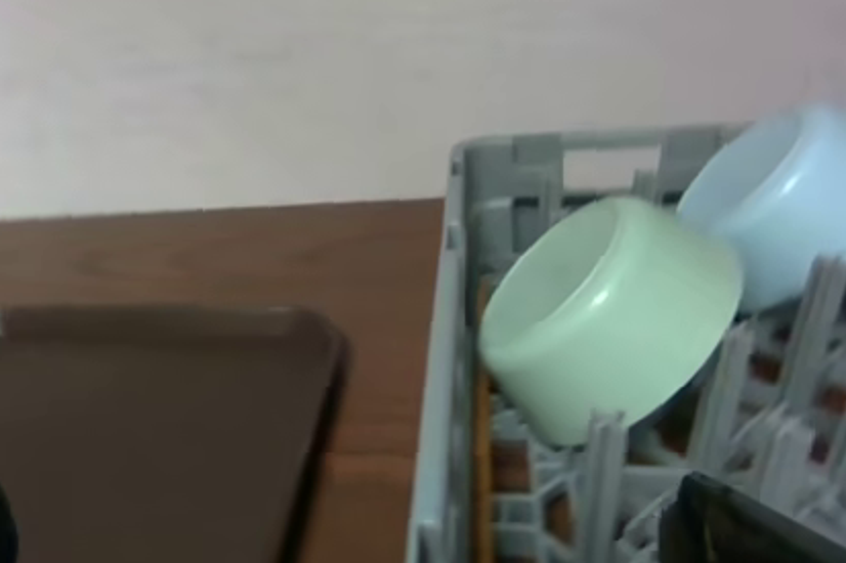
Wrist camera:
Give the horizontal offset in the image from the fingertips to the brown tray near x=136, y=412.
115 millimetres to the left.
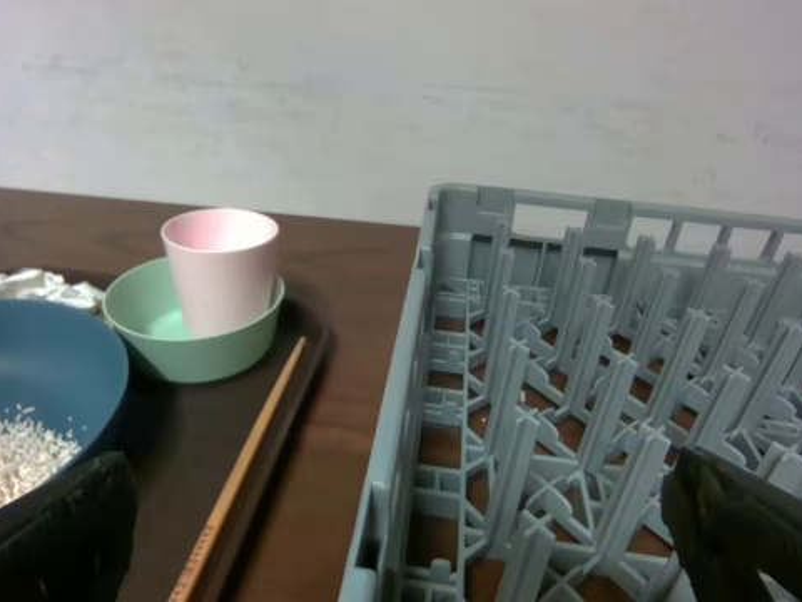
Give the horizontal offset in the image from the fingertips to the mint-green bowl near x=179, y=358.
132 millimetres to the left.
